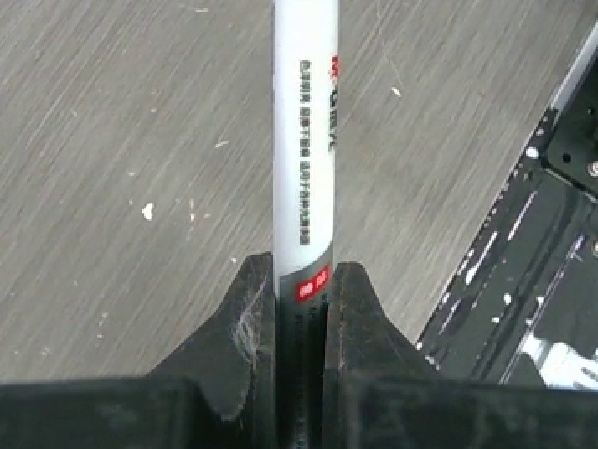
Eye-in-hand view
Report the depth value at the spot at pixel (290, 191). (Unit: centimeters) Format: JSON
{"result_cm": 10.6}

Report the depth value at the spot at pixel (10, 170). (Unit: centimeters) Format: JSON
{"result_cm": 42.0}

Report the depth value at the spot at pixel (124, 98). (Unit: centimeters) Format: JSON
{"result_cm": 43.2}

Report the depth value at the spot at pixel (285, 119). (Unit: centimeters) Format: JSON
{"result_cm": 10.1}

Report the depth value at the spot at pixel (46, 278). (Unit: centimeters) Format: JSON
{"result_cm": 41.3}

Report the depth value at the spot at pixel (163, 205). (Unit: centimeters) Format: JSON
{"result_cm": 42.5}

